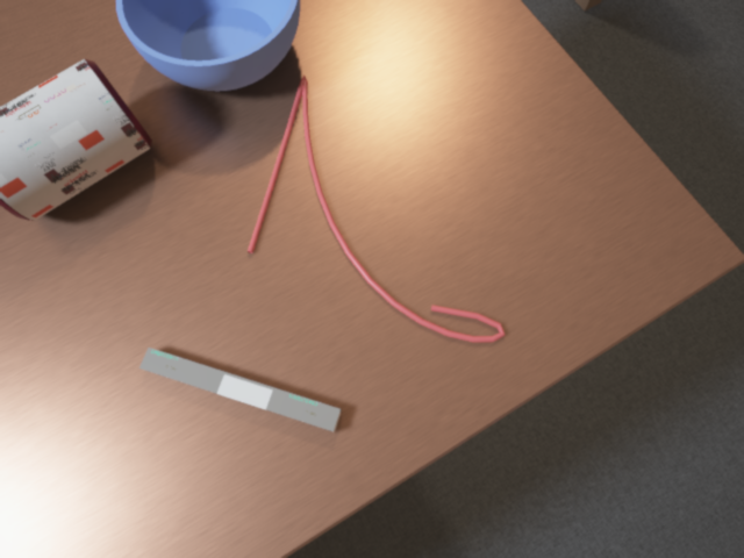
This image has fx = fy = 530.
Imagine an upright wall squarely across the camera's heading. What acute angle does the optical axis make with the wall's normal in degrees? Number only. 72
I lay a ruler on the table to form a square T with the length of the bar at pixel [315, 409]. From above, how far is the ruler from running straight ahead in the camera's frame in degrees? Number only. 17
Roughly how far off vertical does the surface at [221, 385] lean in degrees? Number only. 90
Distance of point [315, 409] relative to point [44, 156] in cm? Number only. 25.4
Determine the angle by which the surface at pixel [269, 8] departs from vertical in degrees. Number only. 43
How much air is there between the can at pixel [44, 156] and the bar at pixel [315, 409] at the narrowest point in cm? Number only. 13.0
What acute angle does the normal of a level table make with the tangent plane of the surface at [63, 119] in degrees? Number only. 63
